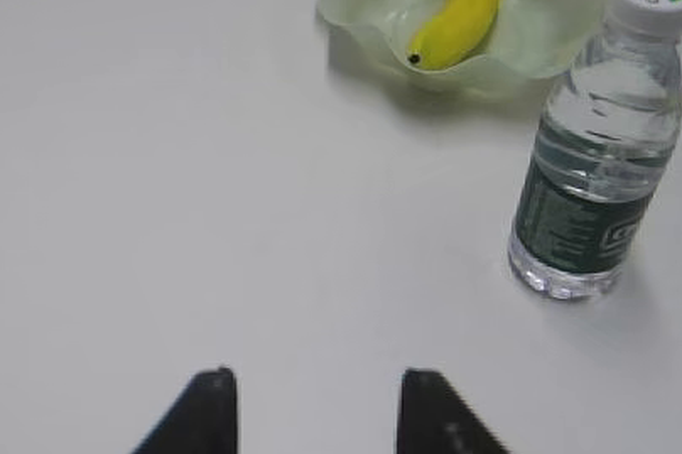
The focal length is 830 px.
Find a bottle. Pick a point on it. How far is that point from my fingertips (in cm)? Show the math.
Where the fingertips would meet: at (316, 452), depth ≈ 12.0 cm
Bottle: at (613, 110), depth ≈ 34.9 cm
Ahead = object depth - fingertip depth = 34.9 - 12.0 = 22.9 cm
Right of the fingertips ≈ 12.9 cm
Down from the fingertips ≈ -7.6 cm
Distance = √(ahead² + right² + down²) = √(22.9² + 12.9² + (-7.6)²) = 27.4 cm
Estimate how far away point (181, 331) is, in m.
0.422
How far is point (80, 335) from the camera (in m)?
0.422
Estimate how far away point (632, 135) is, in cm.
35.1
